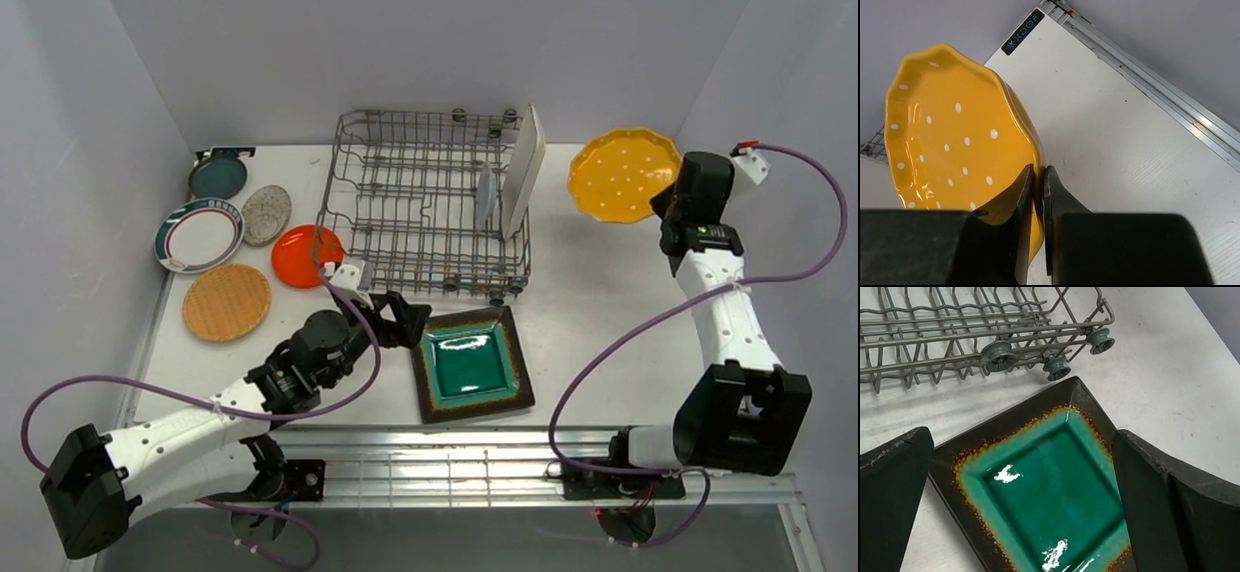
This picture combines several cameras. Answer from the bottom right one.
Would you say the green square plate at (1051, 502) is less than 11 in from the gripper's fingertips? Yep.
